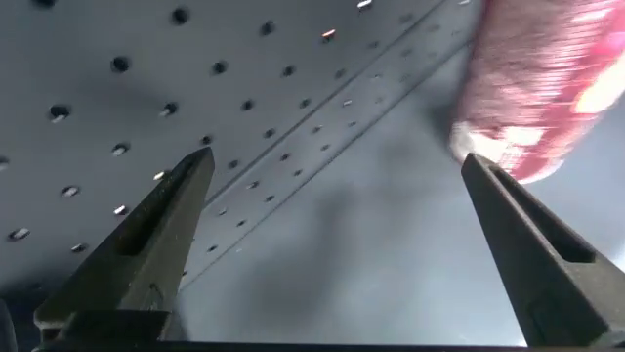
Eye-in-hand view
<question>For the point at column 271, row 155 and the point at column 71, row 61, how much farther from the camera is the first? Give it in centimetres. No need to be exact. Number only.</question>
<answer>9</answer>
<question>For the point at column 333, row 66 and the point at column 538, row 45, how much farther from the camera is the first? Give it in centimetres. No need to be exact. Number only.</question>
<answer>6</answer>
<question>For the point at column 291, row 253 and the point at column 123, row 165, how much farther from the camera is the first? Give it in centimetres. No need to be exact. Number only.</question>
<answer>8</answer>
<question>Between the point at column 71, row 61 and the point at column 123, row 165, how far is it? Give it in centimetres. No need to be exact. Number only.</question>
<answer>5</answer>
<question>How far away from the viewer does the point at column 51, row 231 sit? Give it in centimetres. No need to be exact. Number only.</question>
<answer>13</answer>
